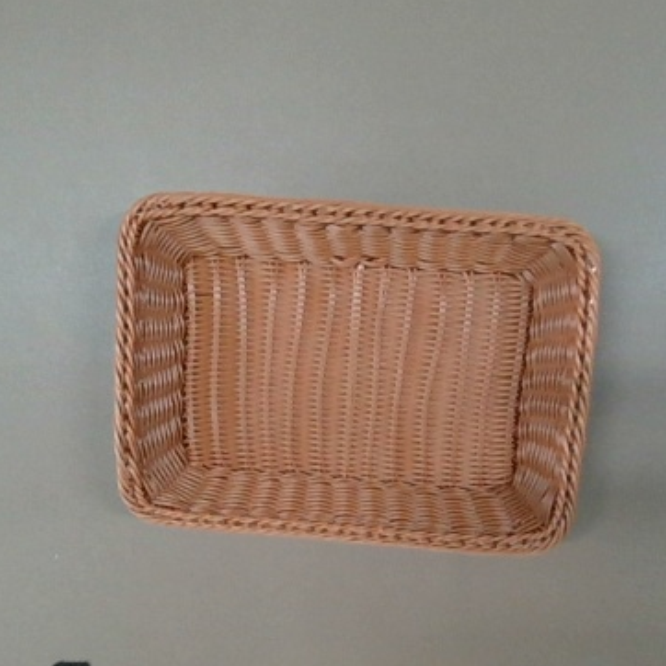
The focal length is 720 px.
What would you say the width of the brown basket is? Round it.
24 centimeters
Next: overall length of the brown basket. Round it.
35 centimeters
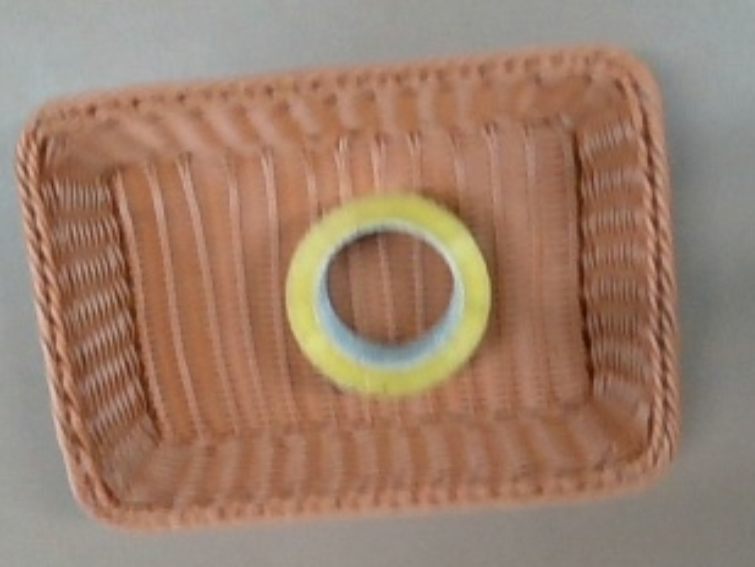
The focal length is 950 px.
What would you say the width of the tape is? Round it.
11 centimeters
